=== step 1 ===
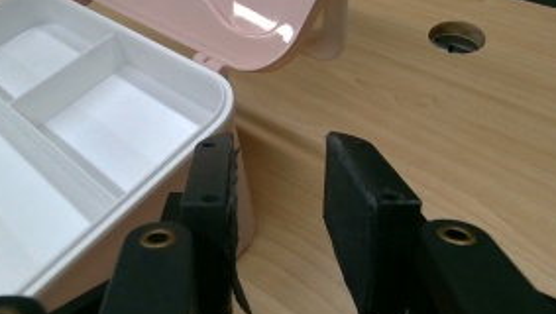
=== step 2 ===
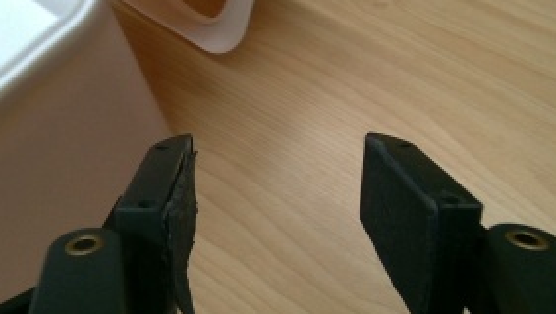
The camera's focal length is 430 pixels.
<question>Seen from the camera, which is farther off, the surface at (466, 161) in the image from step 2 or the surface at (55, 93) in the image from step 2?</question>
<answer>The surface at (466, 161) in the image from step 2</answer>
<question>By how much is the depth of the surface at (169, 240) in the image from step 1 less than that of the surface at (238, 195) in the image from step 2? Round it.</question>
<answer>18 cm</answer>
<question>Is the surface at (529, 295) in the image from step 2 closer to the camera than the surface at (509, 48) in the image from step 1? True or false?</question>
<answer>True</answer>
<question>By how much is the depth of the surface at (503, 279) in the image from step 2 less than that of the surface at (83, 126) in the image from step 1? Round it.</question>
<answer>17 cm</answer>
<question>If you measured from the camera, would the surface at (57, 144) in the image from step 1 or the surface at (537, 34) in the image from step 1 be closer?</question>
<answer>The surface at (57, 144) in the image from step 1</answer>
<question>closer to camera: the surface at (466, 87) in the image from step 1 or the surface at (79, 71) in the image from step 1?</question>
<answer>The surface at (79, 71) in the image from step 1</answer>
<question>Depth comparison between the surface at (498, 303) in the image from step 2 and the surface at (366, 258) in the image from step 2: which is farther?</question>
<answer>The surface at (366, 258) in the image from step 2</answer>
